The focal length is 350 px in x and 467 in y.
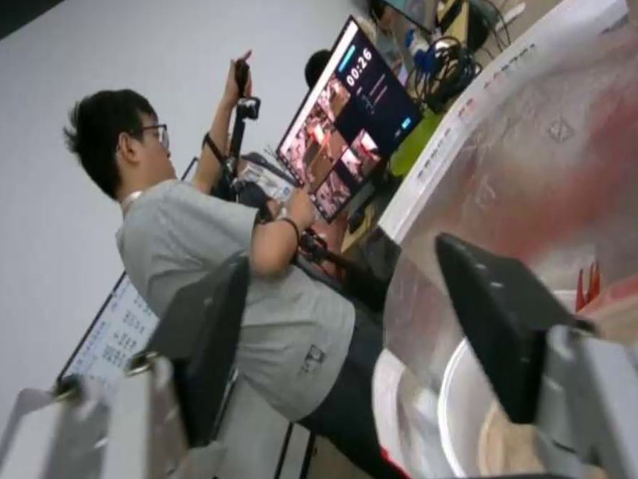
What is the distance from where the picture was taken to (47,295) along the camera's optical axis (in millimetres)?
2117

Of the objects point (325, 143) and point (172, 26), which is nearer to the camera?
point (325, 143)

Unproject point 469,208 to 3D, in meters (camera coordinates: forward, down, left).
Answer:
(0.418, -0.028, -0.181)

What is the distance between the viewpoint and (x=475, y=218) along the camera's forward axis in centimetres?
42.1

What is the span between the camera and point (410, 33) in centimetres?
160.2

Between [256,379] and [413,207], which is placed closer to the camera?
[413,207]

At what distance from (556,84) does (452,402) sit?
25.4 cm

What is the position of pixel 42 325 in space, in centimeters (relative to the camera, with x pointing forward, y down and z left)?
(206.2, 39.6, 169.3)

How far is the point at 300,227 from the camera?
0.944m

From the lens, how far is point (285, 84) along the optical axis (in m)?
3.560

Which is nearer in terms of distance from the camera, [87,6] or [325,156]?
[325,156]

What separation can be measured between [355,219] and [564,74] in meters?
1.222

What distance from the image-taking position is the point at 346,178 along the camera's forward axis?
138.0 cm

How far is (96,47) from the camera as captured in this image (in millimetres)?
2820

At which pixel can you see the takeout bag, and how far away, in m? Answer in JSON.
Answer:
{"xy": [540, 141], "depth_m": 0.364}

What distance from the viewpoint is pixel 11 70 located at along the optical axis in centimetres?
242.4

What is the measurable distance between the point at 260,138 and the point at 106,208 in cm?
136.8

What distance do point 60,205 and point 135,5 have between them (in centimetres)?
168.7
